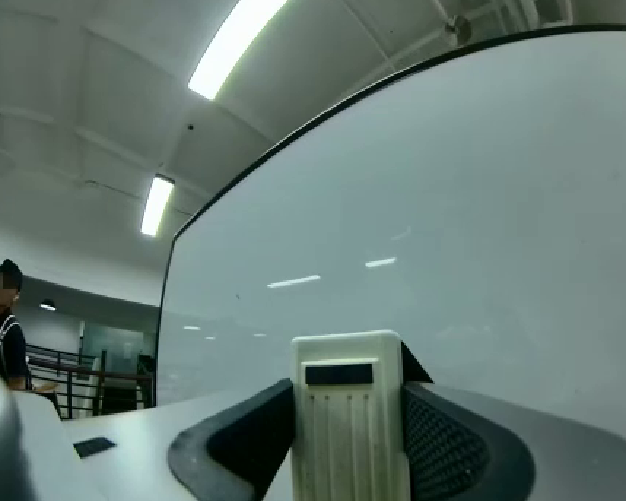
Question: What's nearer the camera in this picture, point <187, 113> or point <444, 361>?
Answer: point <444, 361>

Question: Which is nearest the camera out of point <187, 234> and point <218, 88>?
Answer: point <187, 234>

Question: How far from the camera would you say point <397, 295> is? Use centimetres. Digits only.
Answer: 16.5

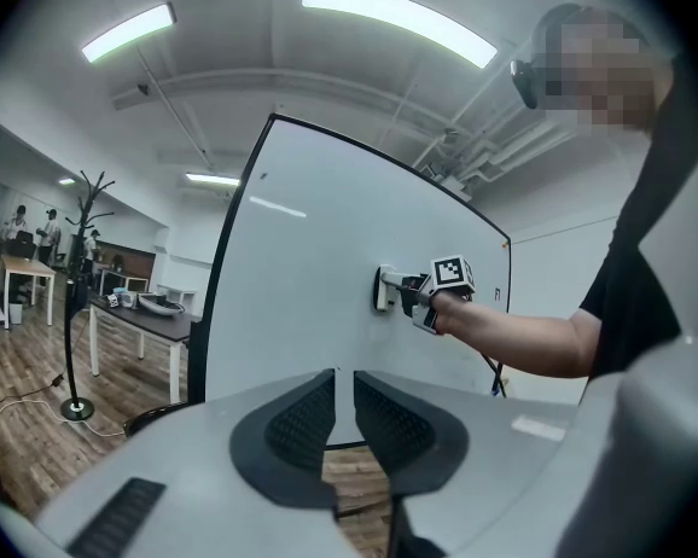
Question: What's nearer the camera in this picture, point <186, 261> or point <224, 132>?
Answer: point <224, 132>

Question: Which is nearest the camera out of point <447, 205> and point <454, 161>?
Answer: point <447, 205>

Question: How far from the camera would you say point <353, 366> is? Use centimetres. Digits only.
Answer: 44.1

